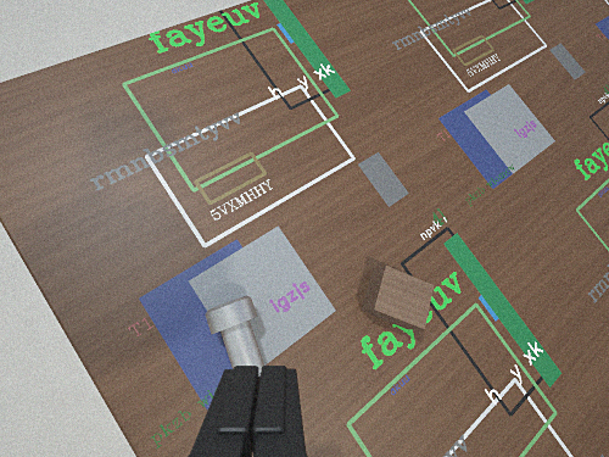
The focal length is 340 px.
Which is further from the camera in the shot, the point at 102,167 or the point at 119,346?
the point at 102,167

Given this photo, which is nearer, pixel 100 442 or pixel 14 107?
pixel 14 107

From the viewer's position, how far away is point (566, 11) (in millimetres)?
424

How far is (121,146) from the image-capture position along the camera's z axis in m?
0.25

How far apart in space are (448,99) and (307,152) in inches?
6.50

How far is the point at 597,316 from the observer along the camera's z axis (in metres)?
0.30

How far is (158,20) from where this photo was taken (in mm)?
1281

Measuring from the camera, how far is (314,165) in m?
0.28

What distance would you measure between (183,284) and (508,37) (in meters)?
0.43

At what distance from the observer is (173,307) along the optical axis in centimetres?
22.7

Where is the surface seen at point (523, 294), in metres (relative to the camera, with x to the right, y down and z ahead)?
(0.190, 0.057, 0.294)

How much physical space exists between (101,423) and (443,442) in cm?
98.9

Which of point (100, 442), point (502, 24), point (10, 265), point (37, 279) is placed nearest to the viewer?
point (37, 279)

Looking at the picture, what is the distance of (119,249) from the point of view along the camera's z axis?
0.753 feet

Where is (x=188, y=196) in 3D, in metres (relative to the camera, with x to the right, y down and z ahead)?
(-0.087, -0.024, 0.250)

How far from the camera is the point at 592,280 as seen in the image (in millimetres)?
315

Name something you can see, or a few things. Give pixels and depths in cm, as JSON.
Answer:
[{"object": "bolt", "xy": [236, 330], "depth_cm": 20.9}, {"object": "block", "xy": [397, 297], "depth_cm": 24.0}]

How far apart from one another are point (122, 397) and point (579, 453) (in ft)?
1.12
